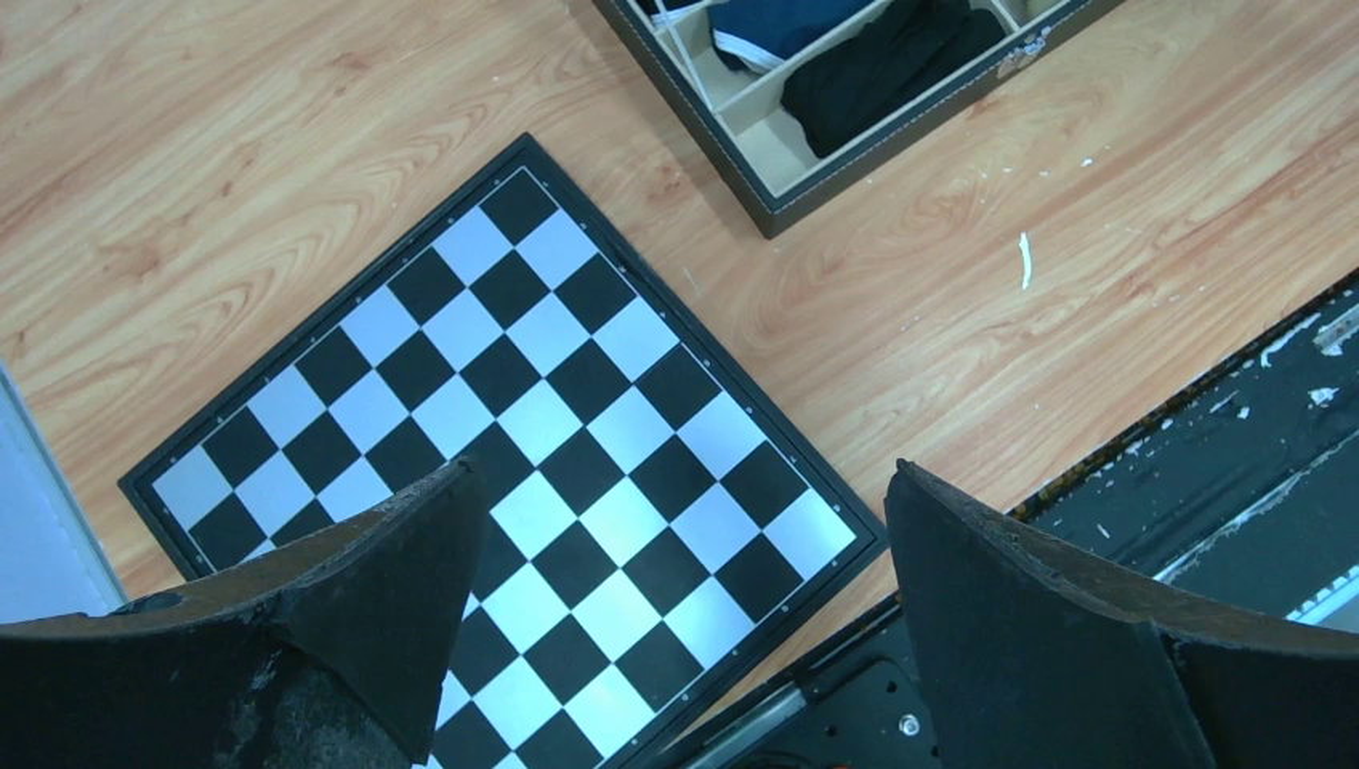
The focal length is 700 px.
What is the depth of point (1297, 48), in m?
0.409
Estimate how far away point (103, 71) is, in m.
0.456
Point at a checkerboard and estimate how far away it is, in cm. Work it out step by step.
Position in the image: (531, 434)
Edges: (324, 311), (687, 717)
Span in the image = √((687 − 324)² + (717 − 311)²) = 545 px
Real span ≈ 30.9 cm
Depth = focal length × real span ÷ span in the image = 700 × 30.9 ÷ 545 = 39.7 cm
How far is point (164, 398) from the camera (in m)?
0.425
